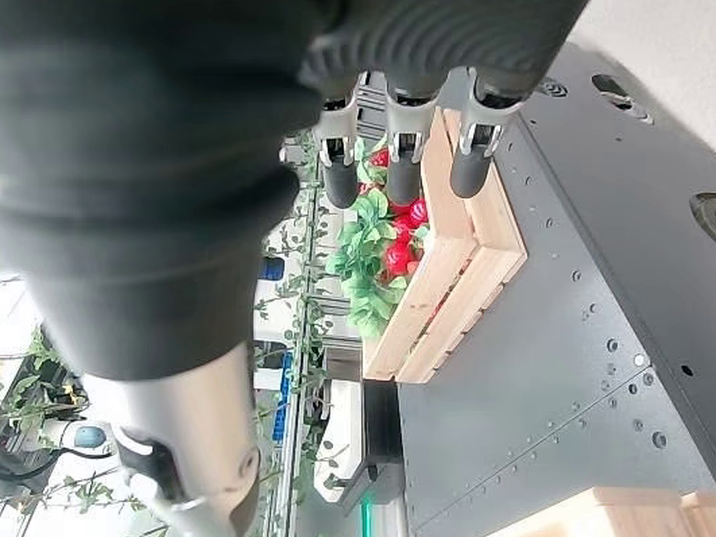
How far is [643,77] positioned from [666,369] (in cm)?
87.5

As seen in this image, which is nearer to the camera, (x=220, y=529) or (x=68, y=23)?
(x=68, y=23)

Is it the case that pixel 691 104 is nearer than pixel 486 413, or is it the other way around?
pixel 486 413

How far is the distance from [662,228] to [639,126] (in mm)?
362

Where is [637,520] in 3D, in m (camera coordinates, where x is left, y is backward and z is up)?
(-0.154, -0.231, -0.139)

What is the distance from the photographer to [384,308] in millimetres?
819

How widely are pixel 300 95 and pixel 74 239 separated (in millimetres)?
35

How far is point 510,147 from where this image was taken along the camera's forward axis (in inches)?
28.06

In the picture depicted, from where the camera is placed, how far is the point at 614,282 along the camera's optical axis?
444 mm

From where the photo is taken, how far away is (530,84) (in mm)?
113

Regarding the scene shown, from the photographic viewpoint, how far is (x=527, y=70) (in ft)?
0.313

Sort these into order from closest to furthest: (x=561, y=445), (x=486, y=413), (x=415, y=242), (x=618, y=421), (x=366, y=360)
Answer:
1. (x=618, y=421)
2. (x=561, y=445)
3. (x=486, y=413)
4. (x=415, y=242)
5. (x=366, y=360)

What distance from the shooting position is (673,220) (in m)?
0.574

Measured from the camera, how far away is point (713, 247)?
0.545 metres

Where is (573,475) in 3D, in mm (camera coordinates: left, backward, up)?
(-222, -433, -214)

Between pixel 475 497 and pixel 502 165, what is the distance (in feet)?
1.730

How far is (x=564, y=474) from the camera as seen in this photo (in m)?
0.447

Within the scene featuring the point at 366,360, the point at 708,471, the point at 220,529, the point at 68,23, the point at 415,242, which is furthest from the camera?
the point at 366,360

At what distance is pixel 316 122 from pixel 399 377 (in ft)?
2.933

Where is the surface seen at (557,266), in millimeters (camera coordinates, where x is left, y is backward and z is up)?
(-241, -528, 1)

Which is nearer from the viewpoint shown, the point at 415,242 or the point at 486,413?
the point at 486,413

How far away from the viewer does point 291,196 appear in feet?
0.213
